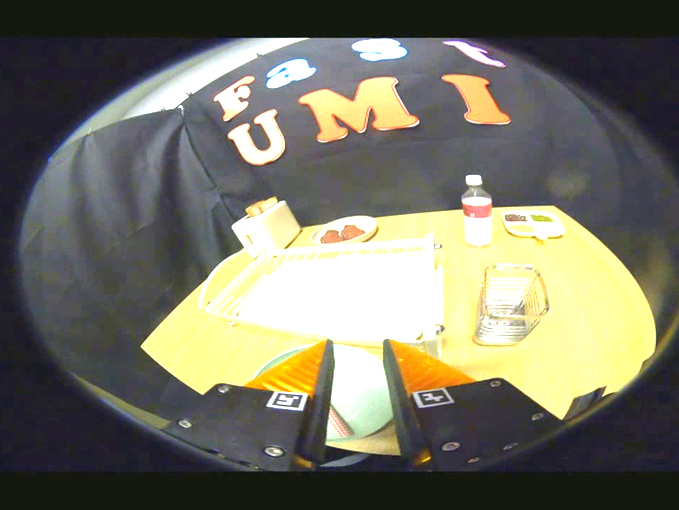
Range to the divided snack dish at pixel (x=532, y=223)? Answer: 15.8 inches.
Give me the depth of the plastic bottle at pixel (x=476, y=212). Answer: 14.5 inches.
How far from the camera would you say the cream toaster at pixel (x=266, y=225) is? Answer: 25.2 inches.
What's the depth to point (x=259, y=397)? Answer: 2.7 inches.
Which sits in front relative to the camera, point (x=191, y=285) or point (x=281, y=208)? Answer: Point (x=281, y=208).
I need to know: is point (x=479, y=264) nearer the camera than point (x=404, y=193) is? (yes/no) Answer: Yes.
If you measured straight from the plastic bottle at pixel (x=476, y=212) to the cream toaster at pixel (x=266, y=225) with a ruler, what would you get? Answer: 21.1 inches.
